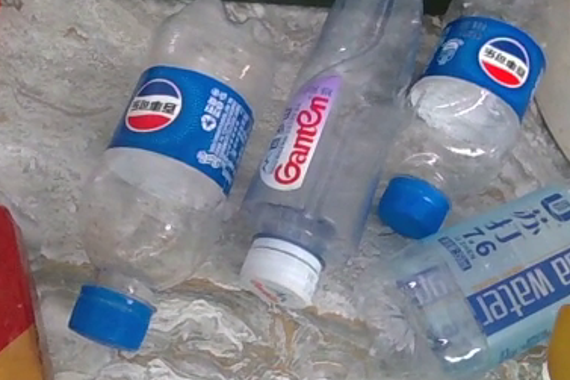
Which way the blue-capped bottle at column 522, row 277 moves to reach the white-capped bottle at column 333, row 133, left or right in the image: left.
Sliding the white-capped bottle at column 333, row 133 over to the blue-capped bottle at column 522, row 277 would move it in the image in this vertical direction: down.
